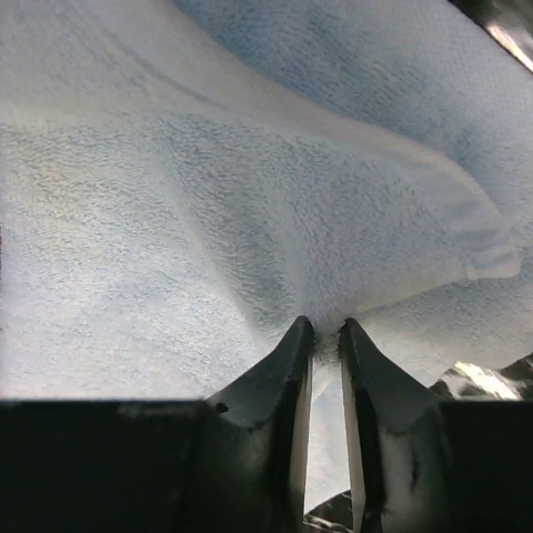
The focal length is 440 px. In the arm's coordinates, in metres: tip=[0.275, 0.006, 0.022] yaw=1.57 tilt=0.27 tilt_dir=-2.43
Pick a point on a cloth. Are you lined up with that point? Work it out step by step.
Cloth: at (223, 169)
Going straight down, the gripper lands at: (325, 327)
Error right in the picture ≈ -0.031 m
Error up in the picture ≈ 0.053 m
Picture right, in the arm's axes = (cos(yaw), sin(yaw)) = (cos(1.57), sin(1.57)) = (0.001, 1.000)
Picture up, in the arm's axes = (-sin(yaw), cos(yaw)) = (-1.000, 0.001)
Move = error right × picture right + error up × picture up = -0.031 × (0.001, 1.000) + 0.053 × (-1.000, 0.001) = (-0.053, -0.031) m
Goal = tip + move = (0.275, 0.006) + (-0.053, -0.031) = (0.222, -0.025) m
Length of the move = √((-0.053)² + (-0.031)²) = 0.061 m
Lined up (within 0.02 m)? 0.061 ≥ 0.02, so no
